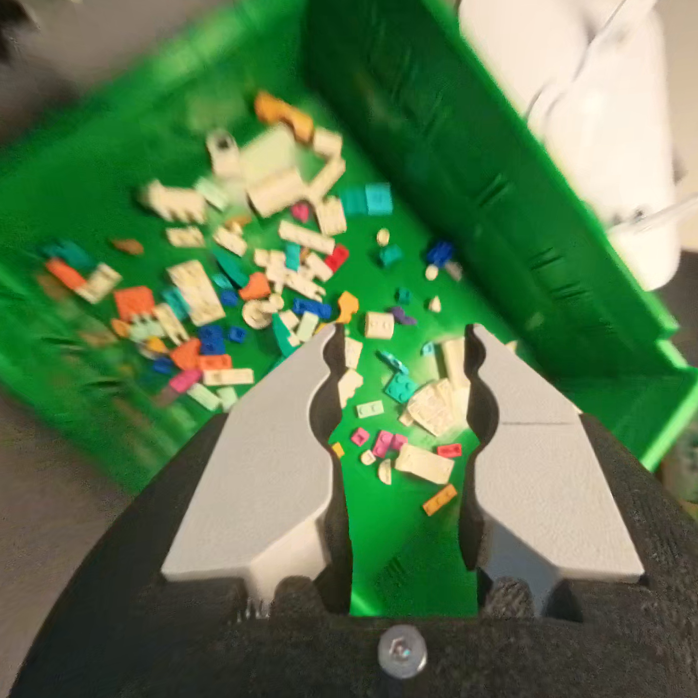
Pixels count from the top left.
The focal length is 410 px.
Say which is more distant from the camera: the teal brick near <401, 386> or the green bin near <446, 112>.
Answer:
the teal brick
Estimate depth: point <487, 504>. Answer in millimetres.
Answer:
69 millimetres
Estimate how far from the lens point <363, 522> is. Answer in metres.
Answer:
0.254 metres
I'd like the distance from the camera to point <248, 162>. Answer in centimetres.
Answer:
25.8 centimetres
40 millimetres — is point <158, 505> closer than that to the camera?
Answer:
no
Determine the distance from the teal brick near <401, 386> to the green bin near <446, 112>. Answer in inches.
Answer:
6.0 inches
